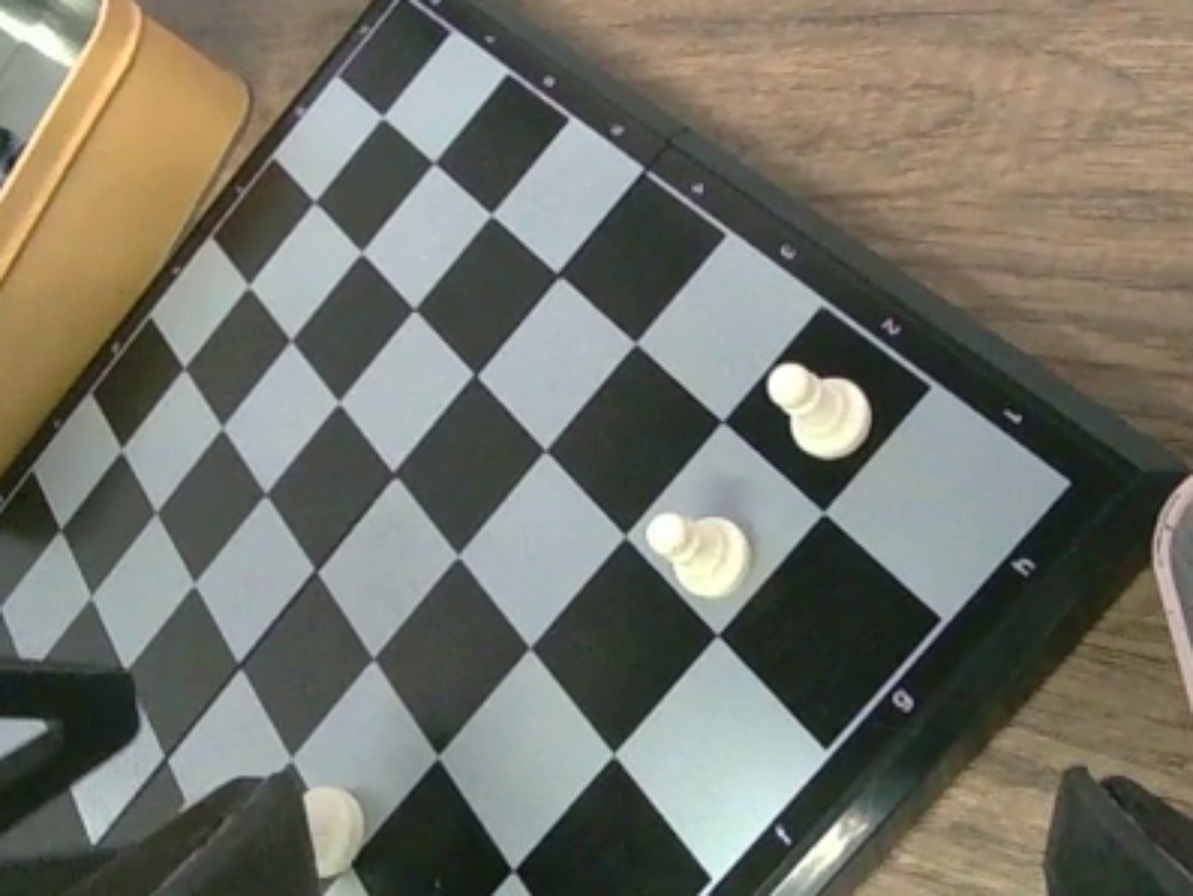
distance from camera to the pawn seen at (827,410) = 22.1 cm
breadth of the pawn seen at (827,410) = 1.5 cm
